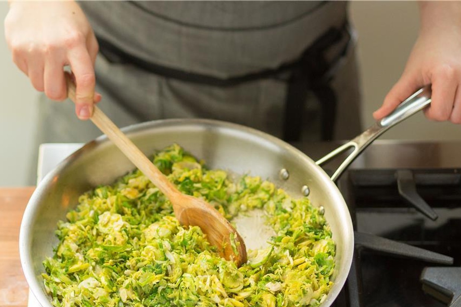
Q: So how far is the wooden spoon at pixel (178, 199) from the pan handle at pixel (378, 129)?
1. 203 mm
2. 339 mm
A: 1
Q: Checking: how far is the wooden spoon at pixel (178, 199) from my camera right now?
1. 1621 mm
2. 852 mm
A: 2
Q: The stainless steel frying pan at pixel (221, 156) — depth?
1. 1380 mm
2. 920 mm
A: 2
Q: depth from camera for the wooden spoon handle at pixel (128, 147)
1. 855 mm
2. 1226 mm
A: 1
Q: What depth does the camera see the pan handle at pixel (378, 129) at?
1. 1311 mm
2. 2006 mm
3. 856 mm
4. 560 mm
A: 3
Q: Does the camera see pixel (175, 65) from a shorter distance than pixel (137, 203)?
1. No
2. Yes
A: 1
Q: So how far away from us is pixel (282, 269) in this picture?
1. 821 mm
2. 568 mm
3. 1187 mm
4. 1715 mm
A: 1
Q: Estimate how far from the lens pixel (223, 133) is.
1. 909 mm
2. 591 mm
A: 1
